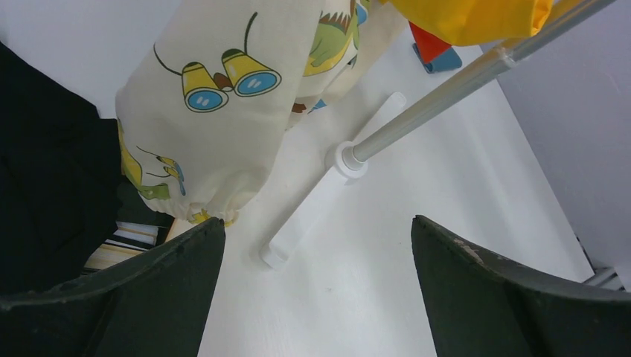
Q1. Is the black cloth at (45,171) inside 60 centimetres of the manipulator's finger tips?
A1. Yes.

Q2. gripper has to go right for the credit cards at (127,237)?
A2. No.

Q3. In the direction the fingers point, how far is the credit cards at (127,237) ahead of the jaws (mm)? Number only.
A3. 56

